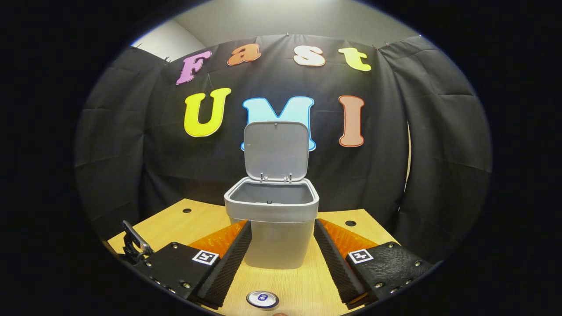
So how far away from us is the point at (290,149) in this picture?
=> roughly 39.9 cm
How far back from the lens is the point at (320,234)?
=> roughly 12.0 cm
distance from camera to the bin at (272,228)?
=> roughly 23.8 cm
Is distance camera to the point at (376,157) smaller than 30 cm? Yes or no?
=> no
